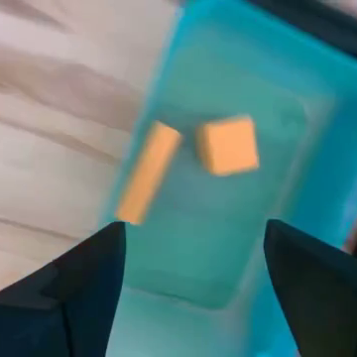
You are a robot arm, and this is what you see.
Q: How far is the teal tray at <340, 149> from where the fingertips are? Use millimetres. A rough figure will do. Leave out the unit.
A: 156
